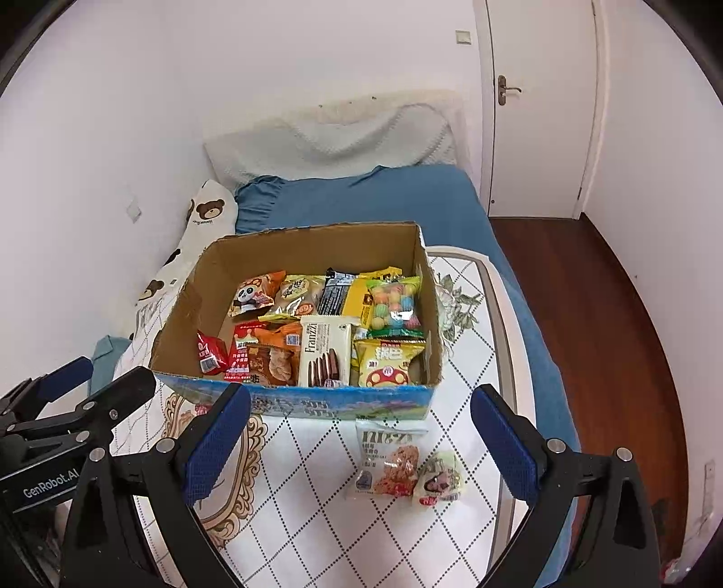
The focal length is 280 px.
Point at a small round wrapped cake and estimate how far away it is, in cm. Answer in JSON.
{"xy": [439, 477], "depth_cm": 25.5}
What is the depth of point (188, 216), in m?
1.283
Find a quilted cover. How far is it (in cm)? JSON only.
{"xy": [316, 475], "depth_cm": 28.0}
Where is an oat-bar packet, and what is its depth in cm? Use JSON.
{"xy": [390, 459], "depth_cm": 27.7}
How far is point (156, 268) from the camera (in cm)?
109.5
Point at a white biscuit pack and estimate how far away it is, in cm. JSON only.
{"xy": [326, 351], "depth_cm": 32.3}
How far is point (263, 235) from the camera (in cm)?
40.5
